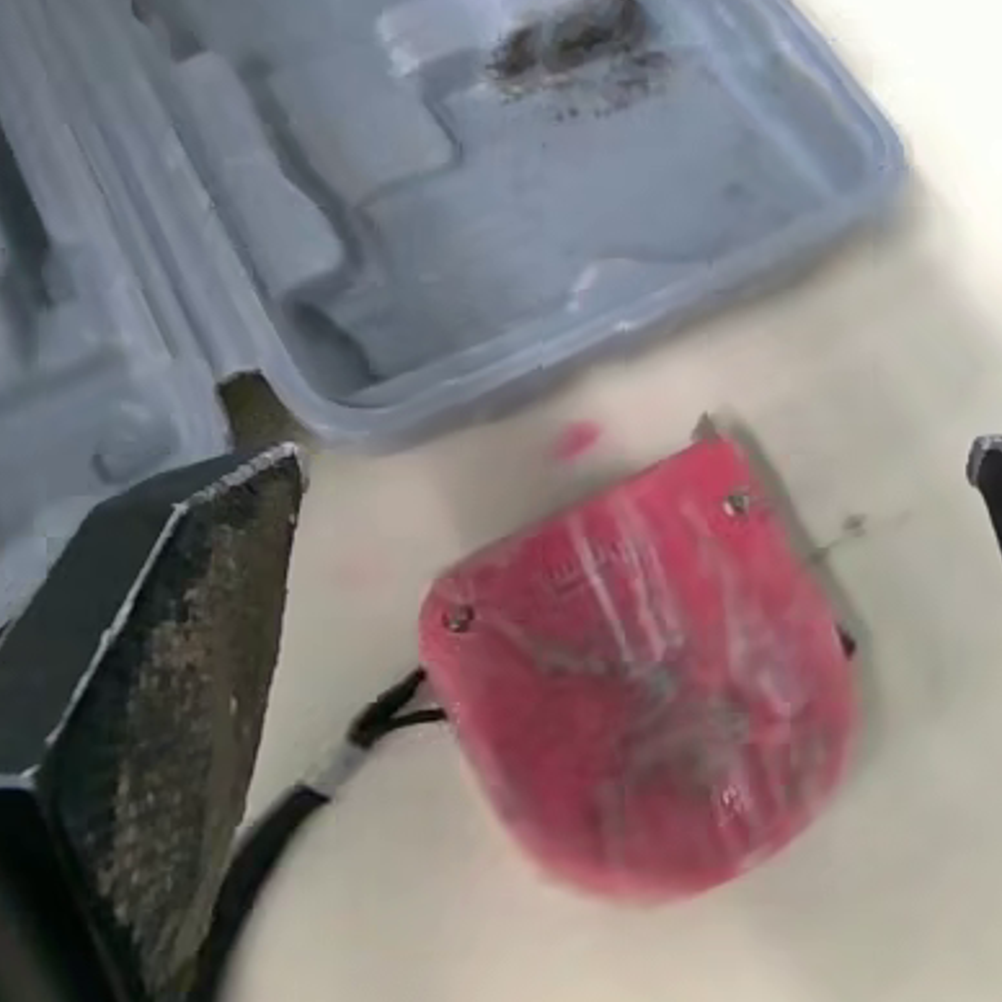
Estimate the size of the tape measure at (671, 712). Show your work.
Physical size ~ 5.7 cm
Opposite edges: (560, 509), (755, 864)
Apparent size = sqrt((755 - 560)**2 + (864 - 509)**2) = 405 px
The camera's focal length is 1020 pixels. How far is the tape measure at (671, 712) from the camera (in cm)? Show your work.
Distance from the camera = focal length * physical size / apparent size = 1020 * 5.7 / 405 = 14.4 cm
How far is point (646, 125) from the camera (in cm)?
20.0
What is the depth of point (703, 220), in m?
0.191
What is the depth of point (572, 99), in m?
0.201
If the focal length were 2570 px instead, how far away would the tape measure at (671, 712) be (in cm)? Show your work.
Distance from the camera = focal length * physical size / apparent size = 2570 * 5.7 / 405 = 36.2 cm
